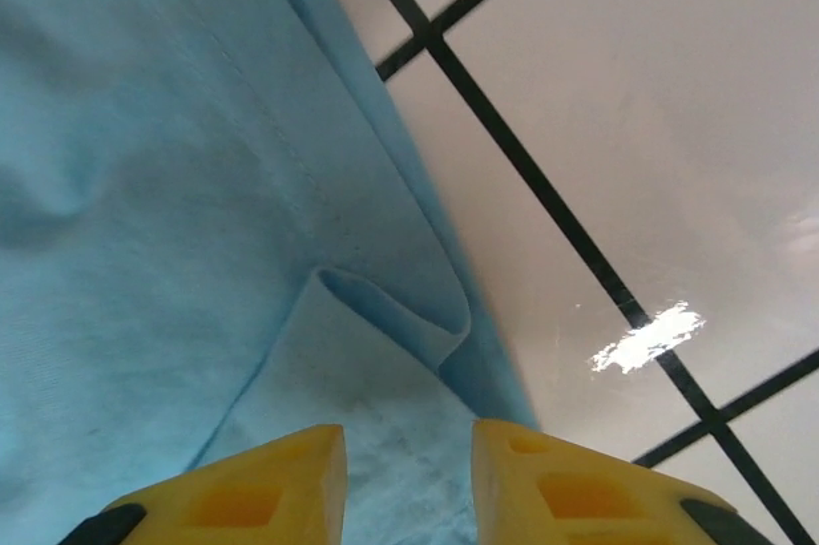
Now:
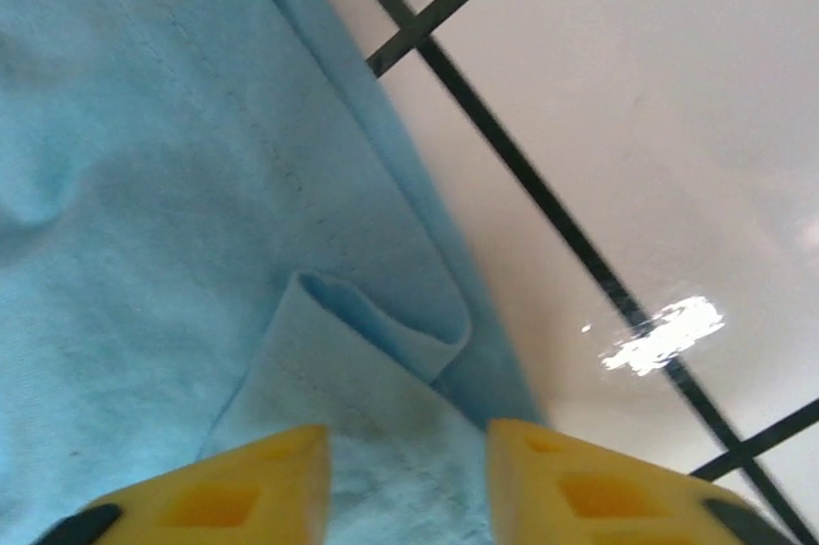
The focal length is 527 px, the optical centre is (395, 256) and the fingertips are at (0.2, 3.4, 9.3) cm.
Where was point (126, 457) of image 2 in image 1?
[143, 437]
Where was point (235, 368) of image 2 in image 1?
[252, 355]
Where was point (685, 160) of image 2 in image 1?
[670, 163]
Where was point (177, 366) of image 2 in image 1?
[196, 351]
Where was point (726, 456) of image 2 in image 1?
[701, 424]
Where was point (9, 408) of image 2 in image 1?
[29, 390]
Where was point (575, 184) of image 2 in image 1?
[572, 182]
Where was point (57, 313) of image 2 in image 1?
[82, 298]
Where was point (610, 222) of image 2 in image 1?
[605, 221]
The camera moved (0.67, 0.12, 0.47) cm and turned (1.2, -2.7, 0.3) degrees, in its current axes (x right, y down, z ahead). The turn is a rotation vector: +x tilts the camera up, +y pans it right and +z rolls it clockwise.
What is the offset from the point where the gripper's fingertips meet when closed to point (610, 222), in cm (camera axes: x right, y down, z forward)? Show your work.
Same point in image 1: (605, 221)
Lens distortion: small
Corrected for the turn = (605, 221) rotated by (-1.2, 2.7, -0.3) degrees = (634, 230)
Parallax in x = 634 − 610 = 24 px
Pixels from centre = 634 − 395 = 239 px
Depth = (focal length × move right − pixels from centre × move ahead) ÷ parallax = (527 × 0.67 − 239 × 0.47) ÷ 24 = (353.09 − 112.33) ÷ 24 = 240.76 ÷ 24 = 10.0 cm
Right of the camera = (x − centre x) × depth ÷ focal length = (610 − 395) × 10.0 ÷ 527 = 4.1 cm
Down from the camera = (y − centre y) × depth ÷ focal length = (222 − 256) × 10.0 ÷ 527 = -0.6 cm
Offset = (right, down, depth) − fingertips = (4.1, -0.6, 10.0) − (0.2, 3.4, 9.3) = (3.9, -4.0, 0.7) cm
Is that point where the fingertips would close? no
